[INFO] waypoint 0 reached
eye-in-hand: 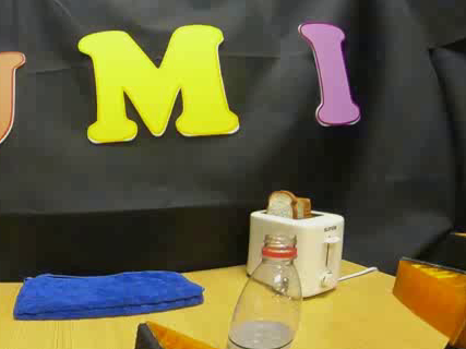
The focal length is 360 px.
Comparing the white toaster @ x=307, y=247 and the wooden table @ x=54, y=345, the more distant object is the white toaster.
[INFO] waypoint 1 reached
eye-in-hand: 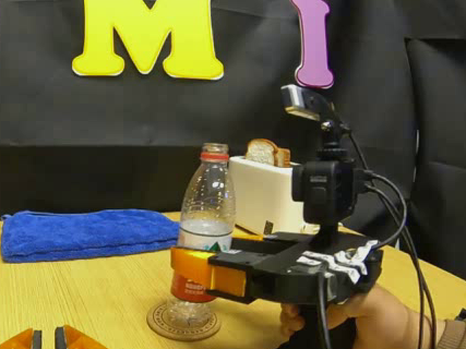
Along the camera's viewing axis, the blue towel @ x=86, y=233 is 51.0cm out.
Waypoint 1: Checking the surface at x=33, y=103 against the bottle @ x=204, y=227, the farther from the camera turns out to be the surface at x=33, y=103.
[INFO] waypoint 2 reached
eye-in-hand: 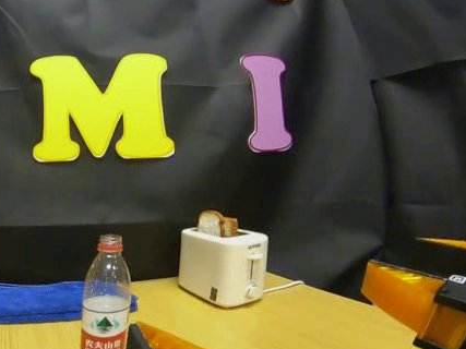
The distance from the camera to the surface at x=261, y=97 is 89.6cm.
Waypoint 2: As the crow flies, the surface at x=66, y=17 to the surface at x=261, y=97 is 55.1cm.
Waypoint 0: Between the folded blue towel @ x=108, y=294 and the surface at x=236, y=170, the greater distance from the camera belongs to the surface at x=236, y=170.
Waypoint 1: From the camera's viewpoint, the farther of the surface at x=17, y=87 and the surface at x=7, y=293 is the surface at x=17, y=87.
